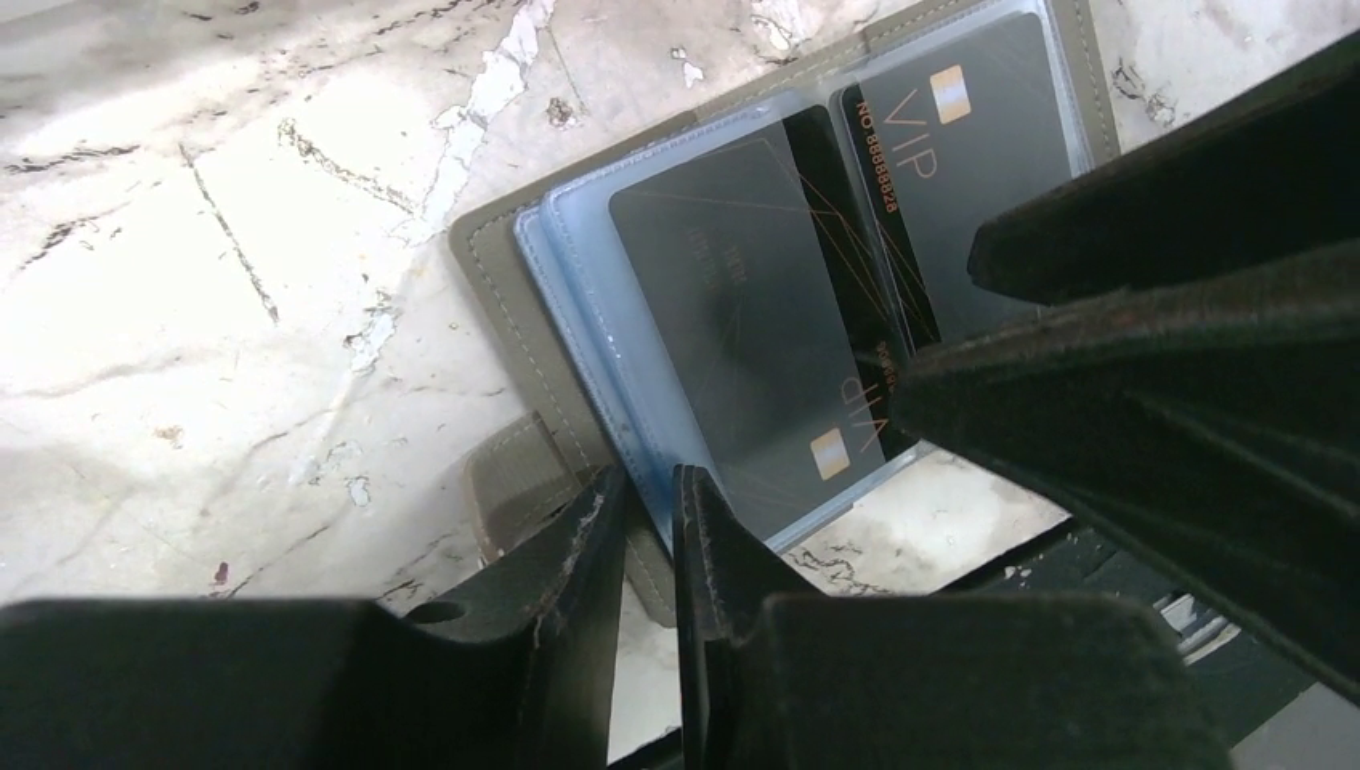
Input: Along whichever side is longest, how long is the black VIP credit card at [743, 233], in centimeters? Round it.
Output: 8 cm
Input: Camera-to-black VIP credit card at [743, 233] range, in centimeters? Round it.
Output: 15 cm
